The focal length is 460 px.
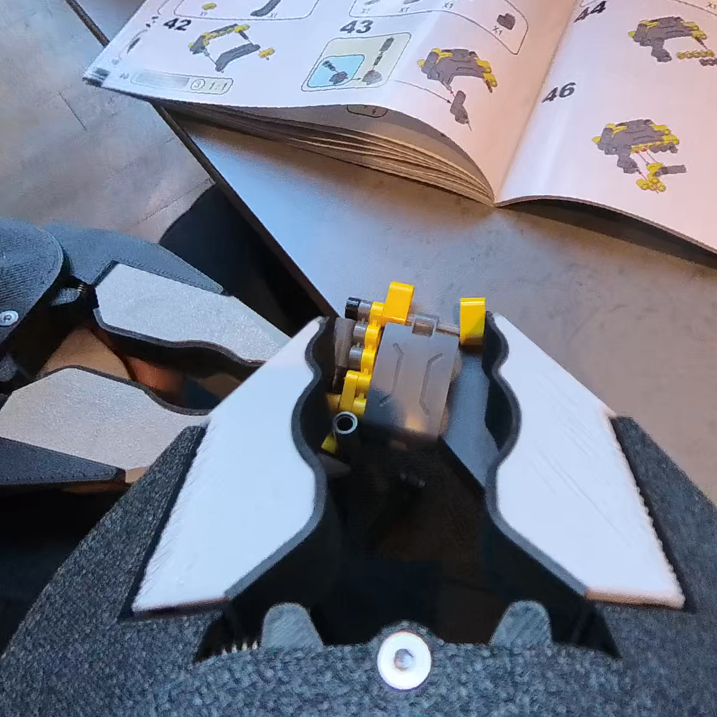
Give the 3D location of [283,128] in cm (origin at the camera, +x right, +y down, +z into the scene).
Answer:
(-2.7, -8.9, 18.3)

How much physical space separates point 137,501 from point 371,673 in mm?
49

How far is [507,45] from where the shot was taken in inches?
6.46

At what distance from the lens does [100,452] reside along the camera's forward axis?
0.139 metres

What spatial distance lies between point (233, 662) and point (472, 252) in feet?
0.466

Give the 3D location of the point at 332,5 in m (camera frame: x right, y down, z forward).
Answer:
(-0.009, -0.140, 0.187)

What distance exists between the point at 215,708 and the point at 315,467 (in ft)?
0.128

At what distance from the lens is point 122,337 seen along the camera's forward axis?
0.159m

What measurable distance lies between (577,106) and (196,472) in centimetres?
17.4

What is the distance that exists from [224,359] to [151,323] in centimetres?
2.7

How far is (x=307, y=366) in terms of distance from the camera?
0.369 ft

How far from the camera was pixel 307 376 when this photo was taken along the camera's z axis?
0.353ft

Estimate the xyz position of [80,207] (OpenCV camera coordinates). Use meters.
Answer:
(-0.604, -0.332, 1.099)

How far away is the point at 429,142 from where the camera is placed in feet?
0.507

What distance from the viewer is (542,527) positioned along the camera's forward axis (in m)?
0.068

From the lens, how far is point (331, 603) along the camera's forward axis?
0.147m

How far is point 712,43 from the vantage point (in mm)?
162
